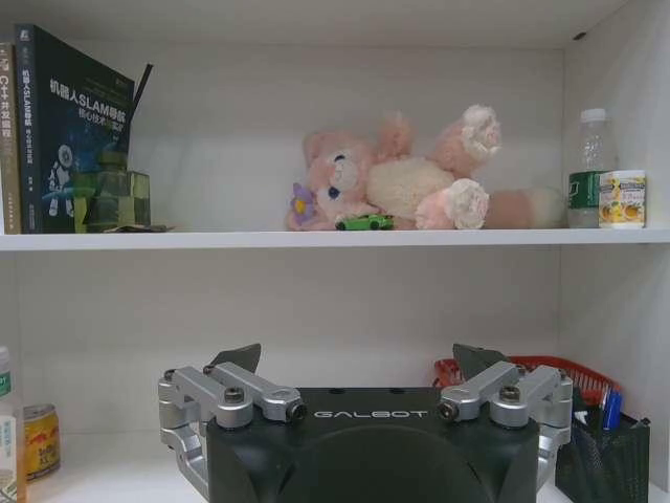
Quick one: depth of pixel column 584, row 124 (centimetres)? ~61.7 centimetres
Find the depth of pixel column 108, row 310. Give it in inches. ~27.8 inches
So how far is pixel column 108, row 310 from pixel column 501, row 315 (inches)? ~27.5 inches
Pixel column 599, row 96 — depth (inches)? ~25.5 inches
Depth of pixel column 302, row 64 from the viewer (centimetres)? ~70.2 centimetres
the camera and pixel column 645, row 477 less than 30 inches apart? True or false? true
